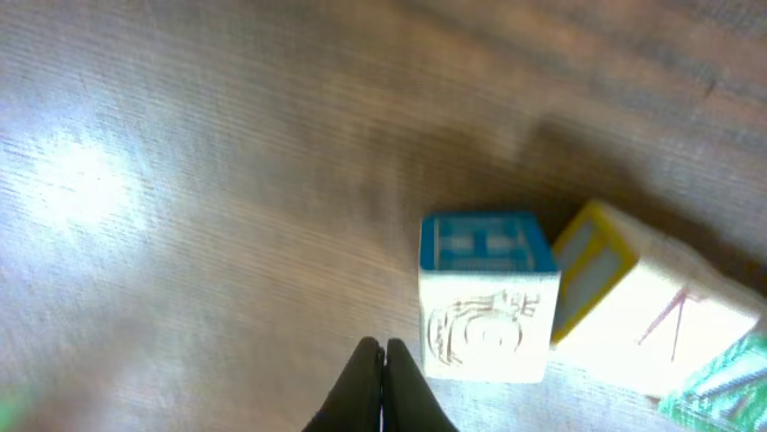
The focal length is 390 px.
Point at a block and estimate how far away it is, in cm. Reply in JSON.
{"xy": [488, 275], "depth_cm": 8.3}
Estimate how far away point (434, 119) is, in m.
0.098
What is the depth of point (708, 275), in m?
0.084
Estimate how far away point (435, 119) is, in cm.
9.8
